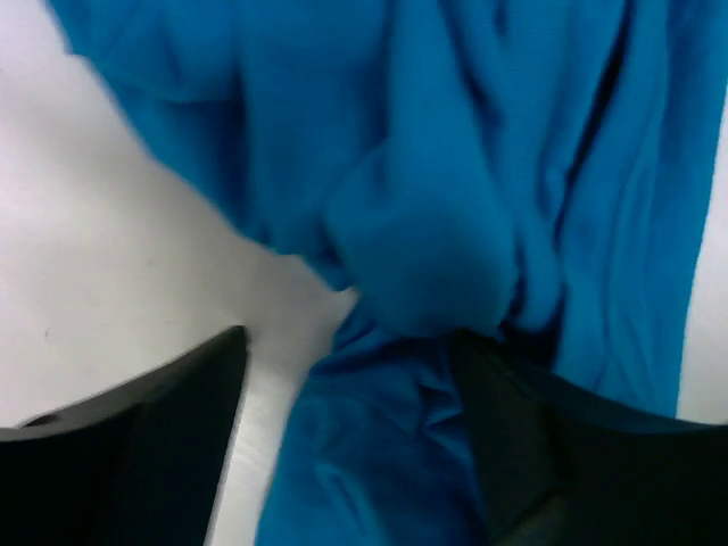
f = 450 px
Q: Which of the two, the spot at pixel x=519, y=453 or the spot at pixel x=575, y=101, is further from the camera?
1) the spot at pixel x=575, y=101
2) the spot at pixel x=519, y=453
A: 1) the spot at pixel x=575, y=101
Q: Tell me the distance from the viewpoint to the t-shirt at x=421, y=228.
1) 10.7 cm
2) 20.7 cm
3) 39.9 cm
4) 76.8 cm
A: 1) 10.7 cm
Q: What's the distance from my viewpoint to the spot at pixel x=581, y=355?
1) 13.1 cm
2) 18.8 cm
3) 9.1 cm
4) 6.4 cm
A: 1) 13.1 cm
